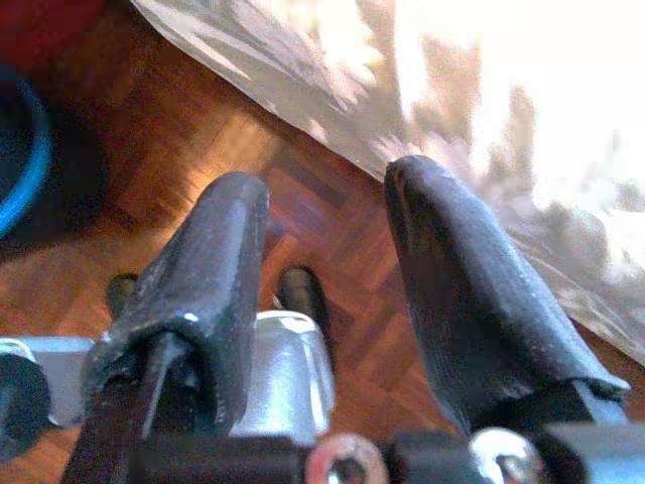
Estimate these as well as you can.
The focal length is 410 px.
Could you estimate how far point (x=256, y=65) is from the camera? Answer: About 0.310 metres.
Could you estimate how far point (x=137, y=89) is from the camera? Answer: About 0.652 metres.
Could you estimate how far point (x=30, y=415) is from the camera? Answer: About 0.322 metres.
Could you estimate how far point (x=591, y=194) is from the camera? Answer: About 0.233 metres.
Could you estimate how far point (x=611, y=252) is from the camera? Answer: About 0.251 metres.
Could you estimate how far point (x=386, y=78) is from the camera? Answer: About 0.236 metres.
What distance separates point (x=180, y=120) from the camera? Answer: About 0.653 metres.
